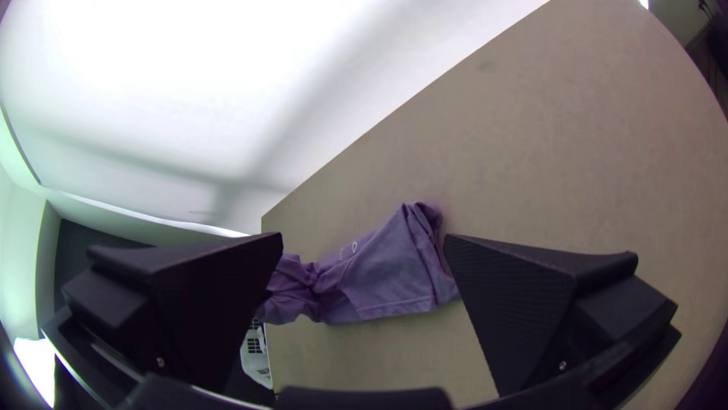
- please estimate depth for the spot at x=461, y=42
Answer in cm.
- 45.7 cm
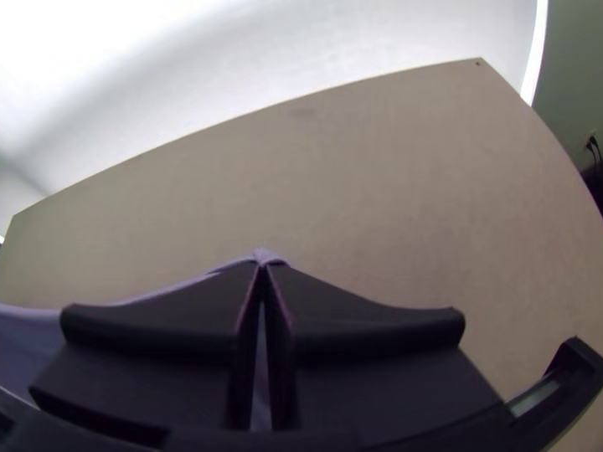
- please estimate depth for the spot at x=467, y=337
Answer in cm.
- 19.3 cm
